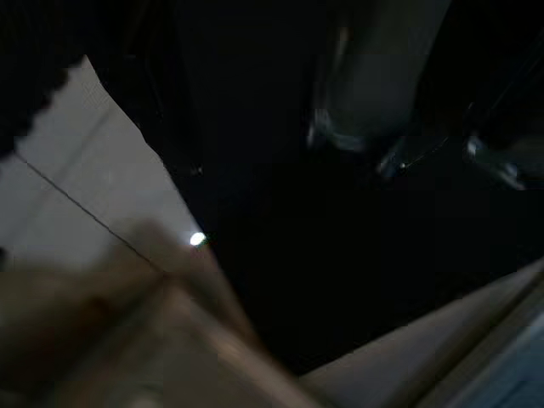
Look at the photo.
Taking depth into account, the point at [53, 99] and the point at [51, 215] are 23 cm apart.
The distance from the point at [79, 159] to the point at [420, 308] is 75 cm.
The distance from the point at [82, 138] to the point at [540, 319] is 93 cm.
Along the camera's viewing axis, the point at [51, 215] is 66 cm out.
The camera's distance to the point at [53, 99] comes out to 62 cm.
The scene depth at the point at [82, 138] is 64 cm.
